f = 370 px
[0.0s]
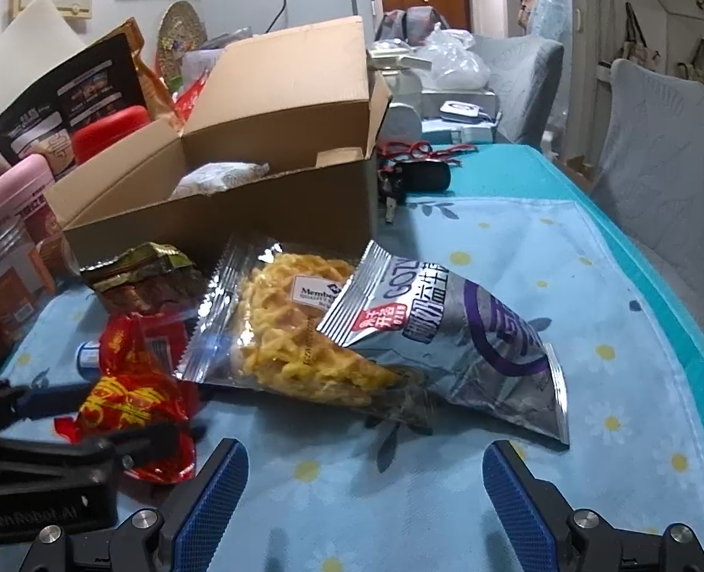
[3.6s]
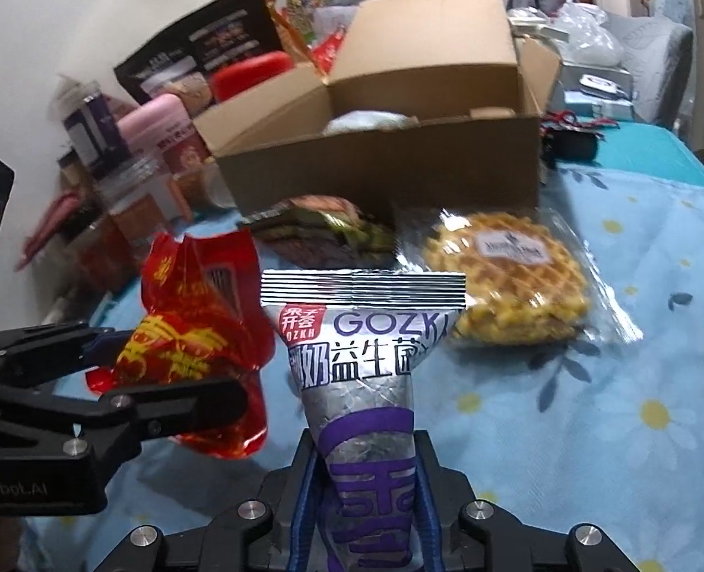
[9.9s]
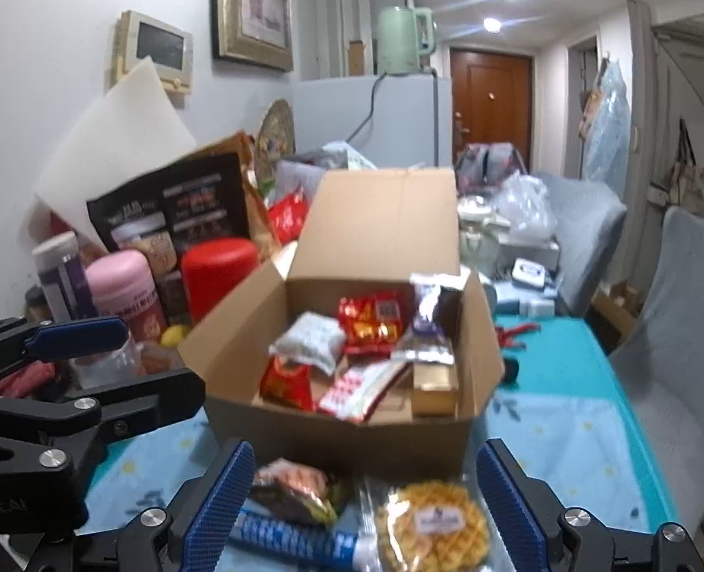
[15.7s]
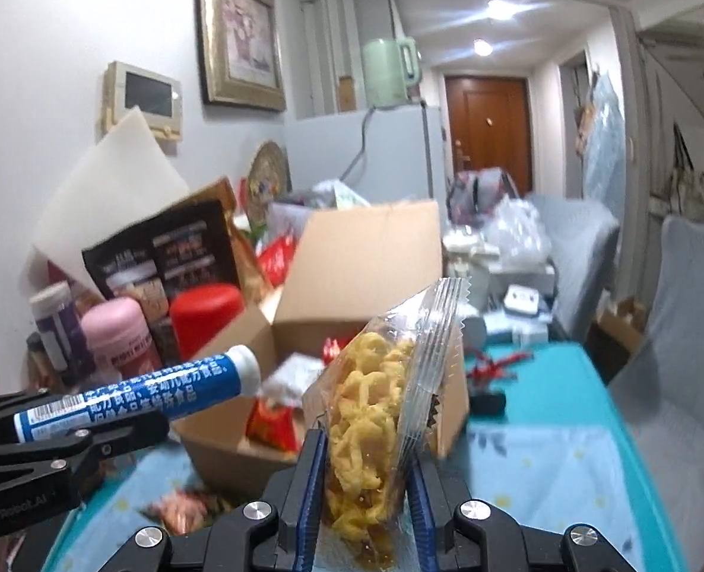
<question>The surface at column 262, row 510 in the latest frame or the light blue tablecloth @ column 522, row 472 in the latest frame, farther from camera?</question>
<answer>the light blue tablecloth @ column 522, row 472 in the latest frame</answer>
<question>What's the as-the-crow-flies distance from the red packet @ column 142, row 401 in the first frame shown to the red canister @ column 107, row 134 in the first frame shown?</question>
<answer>about 12.6 inches</answer>
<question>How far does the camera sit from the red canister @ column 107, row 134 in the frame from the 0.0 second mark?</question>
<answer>about 12.1 inches</answer>
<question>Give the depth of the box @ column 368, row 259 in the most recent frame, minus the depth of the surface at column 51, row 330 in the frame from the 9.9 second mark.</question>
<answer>16.0 inches</answer>
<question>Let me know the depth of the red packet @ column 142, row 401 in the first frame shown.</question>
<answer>about 5.9 inches</answer>
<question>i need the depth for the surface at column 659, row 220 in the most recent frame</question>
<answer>about 56.2 inches</answer>
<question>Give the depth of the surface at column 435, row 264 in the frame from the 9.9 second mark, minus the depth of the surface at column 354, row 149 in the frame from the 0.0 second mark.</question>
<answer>4.7 inches</answer>
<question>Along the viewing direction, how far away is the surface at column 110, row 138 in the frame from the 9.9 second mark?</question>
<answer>about 18.6 inches</answer>
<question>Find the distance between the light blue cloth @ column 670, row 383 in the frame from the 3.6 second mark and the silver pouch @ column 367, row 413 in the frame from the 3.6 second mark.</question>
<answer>about 6.2 inches</answer>
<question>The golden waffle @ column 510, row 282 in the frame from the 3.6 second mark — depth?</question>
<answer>about 6.3 inches</answer>
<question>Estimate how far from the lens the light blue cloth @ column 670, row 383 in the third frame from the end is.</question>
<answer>about 4.9 inches</answer>
